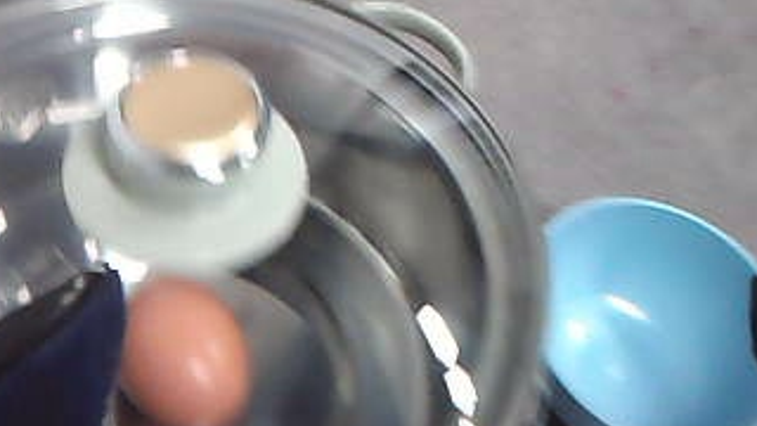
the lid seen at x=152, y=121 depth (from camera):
30.1 centimeters
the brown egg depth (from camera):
36.9 centimeters
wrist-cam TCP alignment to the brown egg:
8.9 centimeters to the left, then 15.4 centimeters down
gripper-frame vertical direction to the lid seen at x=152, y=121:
down
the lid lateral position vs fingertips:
8.1 centimeters to the left
